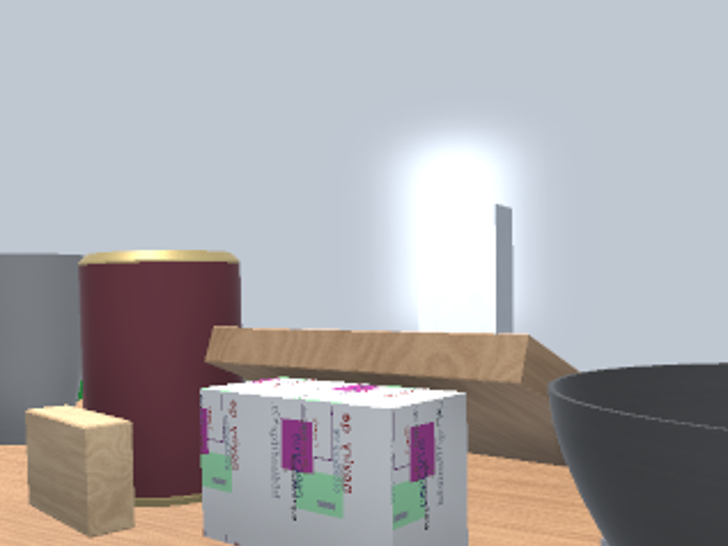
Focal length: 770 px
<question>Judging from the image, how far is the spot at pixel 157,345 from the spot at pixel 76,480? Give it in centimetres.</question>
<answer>~6 cm</answer>
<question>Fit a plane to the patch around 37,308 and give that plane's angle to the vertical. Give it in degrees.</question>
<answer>~4°</answer>
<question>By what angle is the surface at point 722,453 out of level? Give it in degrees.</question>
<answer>~83°</answer>
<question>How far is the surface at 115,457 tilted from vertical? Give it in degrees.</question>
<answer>~0°</answer>
